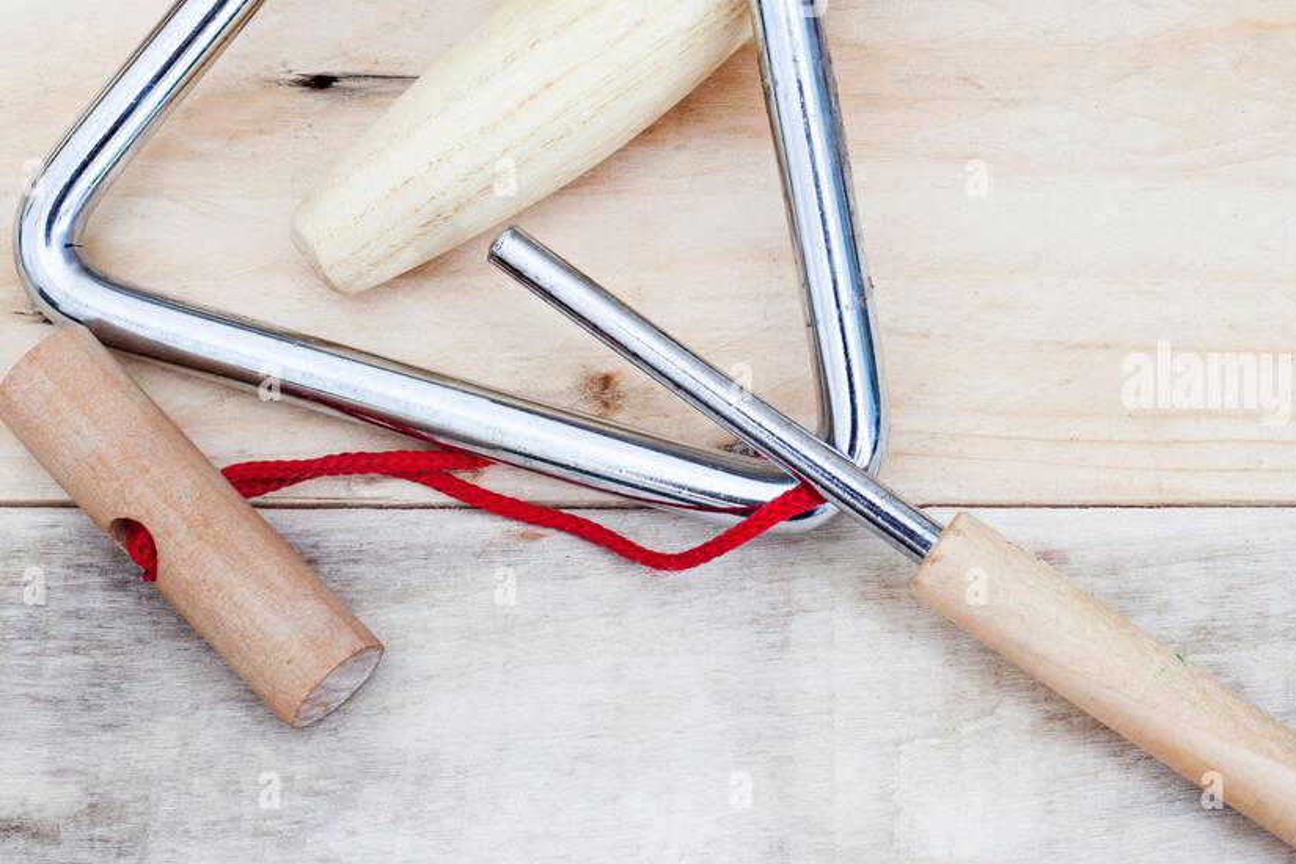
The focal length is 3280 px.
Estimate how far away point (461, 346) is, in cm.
48.8
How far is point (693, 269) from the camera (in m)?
0.492
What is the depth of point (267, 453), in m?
0.482
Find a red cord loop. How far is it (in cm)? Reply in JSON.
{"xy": [497, 503], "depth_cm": 47.3}
